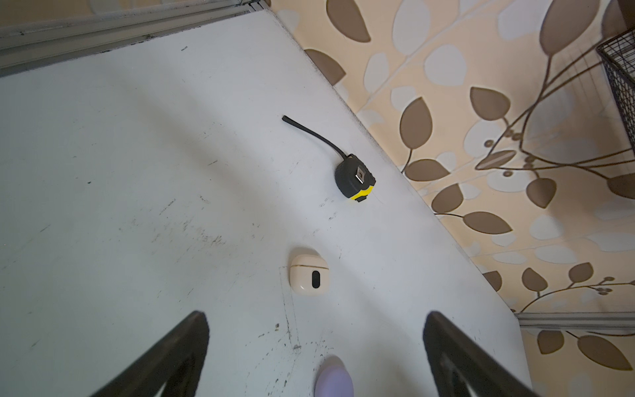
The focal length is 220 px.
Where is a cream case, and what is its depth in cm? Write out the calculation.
Position in the image: (309, 274)
Opposite edges: (288, 274), (329, 274)
Apparent span = 329 - 288 = 41 px
Physical span ≈ 5.1 cm
Depth = focal length × physical span / apparent span = 220 × 5.1 / 41 = 27.4 cm
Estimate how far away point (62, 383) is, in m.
0.14
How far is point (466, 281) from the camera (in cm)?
57.7
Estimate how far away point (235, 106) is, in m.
0.31
